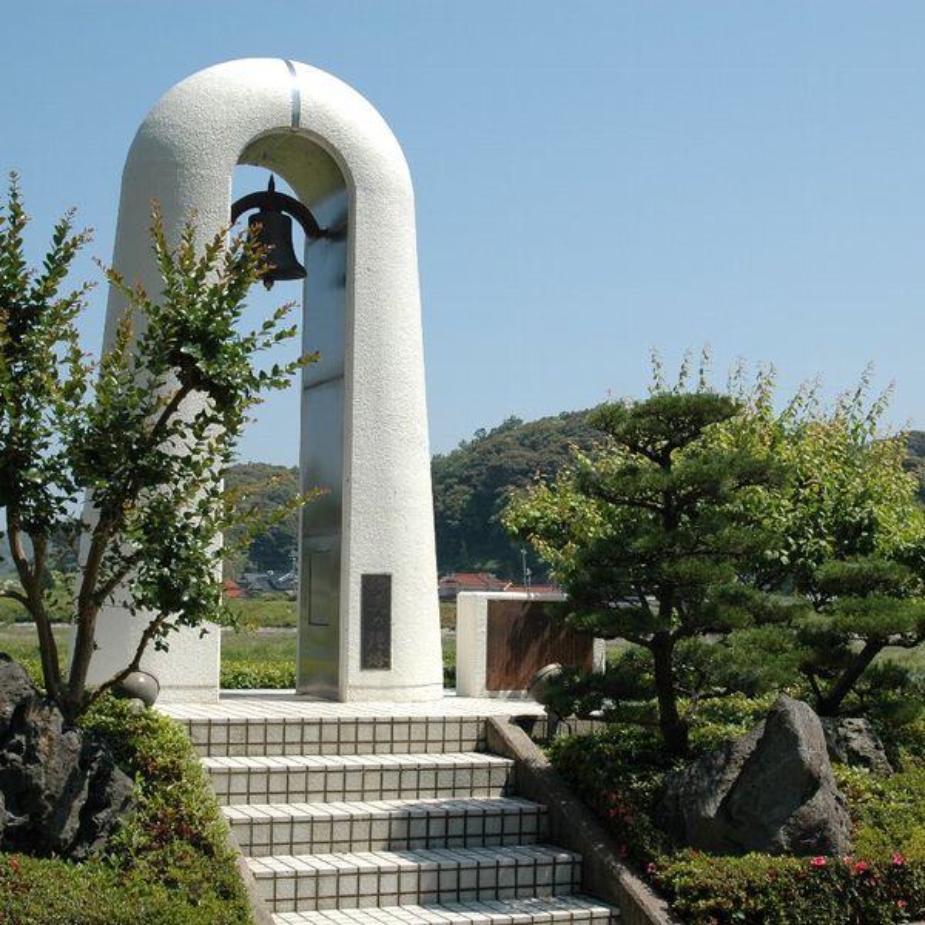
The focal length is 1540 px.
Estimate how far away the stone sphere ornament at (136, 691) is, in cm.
1017.2
